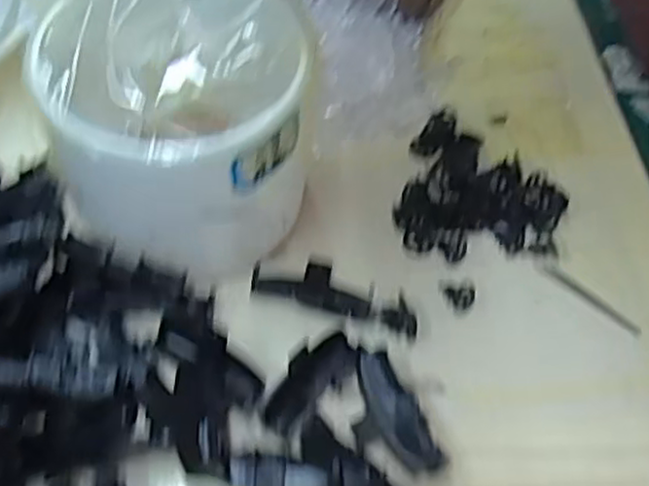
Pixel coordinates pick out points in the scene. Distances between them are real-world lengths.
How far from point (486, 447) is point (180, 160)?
129mm

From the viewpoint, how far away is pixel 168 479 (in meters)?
0.213

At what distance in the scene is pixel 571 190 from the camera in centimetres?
28.4

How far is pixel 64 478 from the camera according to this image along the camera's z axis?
20.7cm

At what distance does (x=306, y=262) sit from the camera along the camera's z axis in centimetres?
25.9

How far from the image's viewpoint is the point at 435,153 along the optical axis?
289 mm

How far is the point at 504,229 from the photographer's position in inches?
10.66

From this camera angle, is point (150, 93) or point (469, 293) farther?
point (469, 293)

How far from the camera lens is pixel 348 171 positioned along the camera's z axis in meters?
0.284

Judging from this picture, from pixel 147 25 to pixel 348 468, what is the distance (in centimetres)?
14.9

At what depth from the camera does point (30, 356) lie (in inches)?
8.28

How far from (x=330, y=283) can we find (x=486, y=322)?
5.5cm

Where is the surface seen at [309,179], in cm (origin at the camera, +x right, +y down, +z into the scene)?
(-0.6, -2.5, 27.9)

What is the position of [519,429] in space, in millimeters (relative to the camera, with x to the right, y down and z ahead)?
(61, 59, 231)

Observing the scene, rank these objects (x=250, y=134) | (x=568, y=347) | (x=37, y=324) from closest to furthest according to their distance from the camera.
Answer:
(x=250, y=134), (x=37, y=324), (x=568, y=347)

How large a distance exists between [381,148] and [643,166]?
0.105 m

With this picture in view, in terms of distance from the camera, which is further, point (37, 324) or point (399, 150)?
point (399, 150)

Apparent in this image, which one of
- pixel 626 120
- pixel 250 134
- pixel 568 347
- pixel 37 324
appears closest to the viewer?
pixel 250 134

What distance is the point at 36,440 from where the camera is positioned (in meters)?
0.207

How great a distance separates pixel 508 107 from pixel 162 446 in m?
0.199

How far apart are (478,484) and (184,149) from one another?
13.3 cm

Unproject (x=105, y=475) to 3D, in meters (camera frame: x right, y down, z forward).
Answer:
(-0.065, 0.069, 0.210)

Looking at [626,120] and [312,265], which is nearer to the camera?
[312,265]
